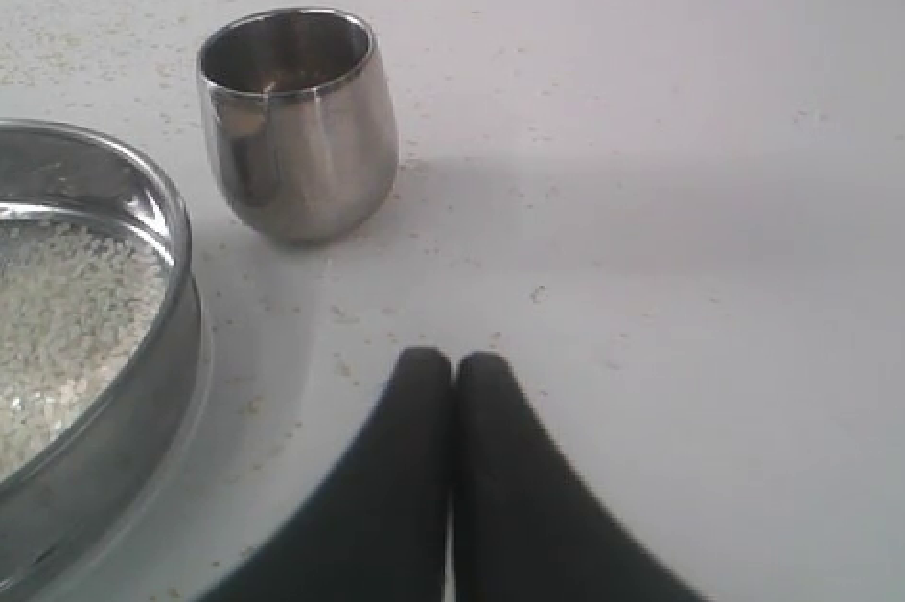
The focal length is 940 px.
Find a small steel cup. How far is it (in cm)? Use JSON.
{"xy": [300, 127], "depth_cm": 35.2}
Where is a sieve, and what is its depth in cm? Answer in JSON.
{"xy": [31, 236], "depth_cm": 39.1}
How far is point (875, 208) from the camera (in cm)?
38.5
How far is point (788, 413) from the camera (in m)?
0.309
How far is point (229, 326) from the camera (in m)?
0.359
